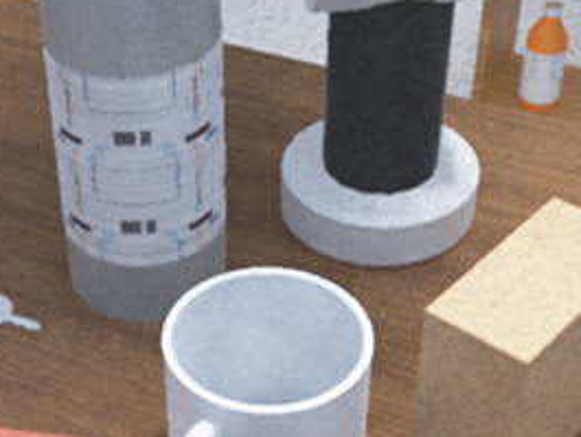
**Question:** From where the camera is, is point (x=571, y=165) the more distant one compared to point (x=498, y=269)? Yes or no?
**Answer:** Yes

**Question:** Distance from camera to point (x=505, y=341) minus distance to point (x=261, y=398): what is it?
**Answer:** -98 mm

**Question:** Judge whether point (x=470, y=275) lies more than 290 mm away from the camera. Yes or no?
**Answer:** Yes

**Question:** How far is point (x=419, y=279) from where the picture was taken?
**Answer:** 774 mm

